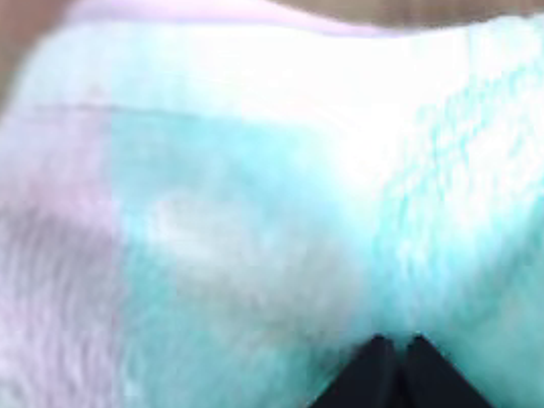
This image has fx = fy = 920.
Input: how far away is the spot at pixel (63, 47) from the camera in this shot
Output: 14.5 cm.
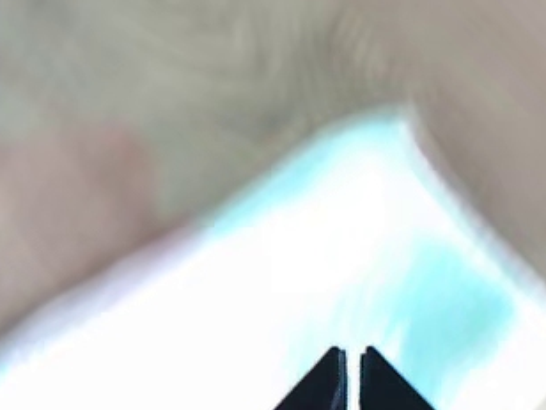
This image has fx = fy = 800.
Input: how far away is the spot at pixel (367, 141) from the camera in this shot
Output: 28.6 cm.
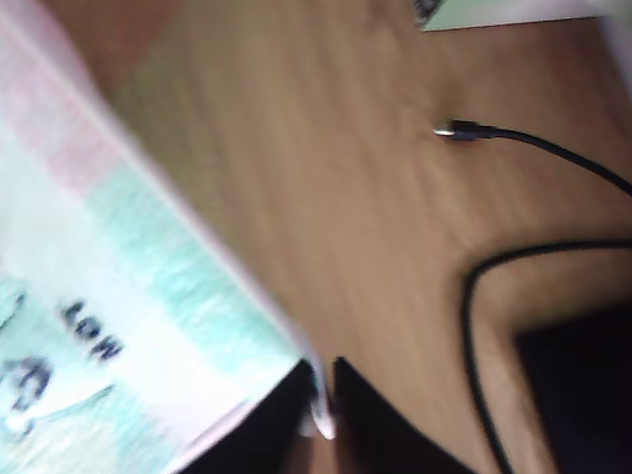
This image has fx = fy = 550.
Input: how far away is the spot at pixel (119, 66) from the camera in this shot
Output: 21.7 cm.
